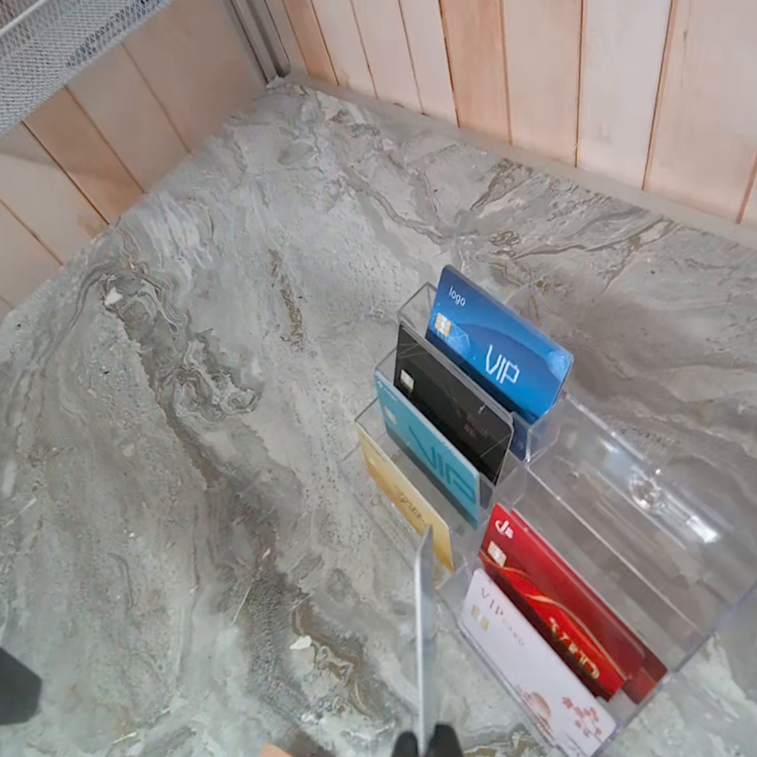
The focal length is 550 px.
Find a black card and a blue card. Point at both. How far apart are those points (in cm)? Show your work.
Black card: at (478, 427), depth ≈ 26.7 cm
Blue card: at (478, 331), depth ≈ 27.1 cm
Gap across the image ≈ 4.4 cm
Depth gap = 27.1 − 26.7 = 0.4 cm
Straight-line distance = √(gap across the image² + depth gap²) = √(4.4² + 0.4²) = 4.4 cm
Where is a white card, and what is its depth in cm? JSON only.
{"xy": [571, 718], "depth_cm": 24.5}
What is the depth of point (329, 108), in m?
0.58
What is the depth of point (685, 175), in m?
0.42
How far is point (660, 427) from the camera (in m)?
0.33
